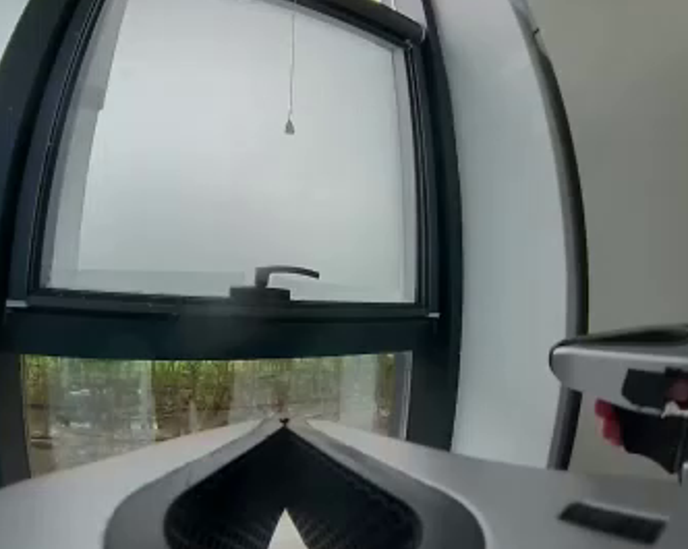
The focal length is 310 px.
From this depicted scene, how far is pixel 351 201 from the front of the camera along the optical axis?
738 mm

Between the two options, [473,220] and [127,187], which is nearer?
[127,187]

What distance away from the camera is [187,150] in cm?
52.6

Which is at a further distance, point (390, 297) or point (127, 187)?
point (390, 297)

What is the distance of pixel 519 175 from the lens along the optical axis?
0.658 metres

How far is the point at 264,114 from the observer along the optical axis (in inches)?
24.48

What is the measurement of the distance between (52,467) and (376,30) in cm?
126.0

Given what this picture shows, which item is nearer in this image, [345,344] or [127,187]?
[127,187]

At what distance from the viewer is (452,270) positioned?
760mm

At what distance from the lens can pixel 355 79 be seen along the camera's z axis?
774mm

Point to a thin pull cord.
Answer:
[289,129]

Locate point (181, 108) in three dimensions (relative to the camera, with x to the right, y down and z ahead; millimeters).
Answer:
(-309, -334, 519)

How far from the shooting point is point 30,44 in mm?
272

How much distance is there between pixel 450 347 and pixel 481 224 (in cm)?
29.9

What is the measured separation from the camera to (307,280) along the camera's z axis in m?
0.660

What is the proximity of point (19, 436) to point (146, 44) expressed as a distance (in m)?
0.786

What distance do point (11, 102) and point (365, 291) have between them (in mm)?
775

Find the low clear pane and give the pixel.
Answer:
(208,396)

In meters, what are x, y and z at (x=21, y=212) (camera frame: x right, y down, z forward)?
(-0.462, -0.096, 0.304)
